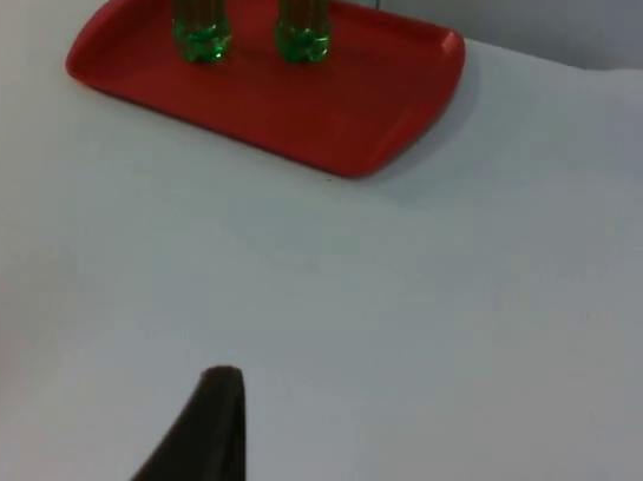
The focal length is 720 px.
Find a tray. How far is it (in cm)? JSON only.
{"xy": [340, 116], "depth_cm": 69.2}
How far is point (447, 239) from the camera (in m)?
0.581
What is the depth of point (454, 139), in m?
0.668
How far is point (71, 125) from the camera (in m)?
0.697
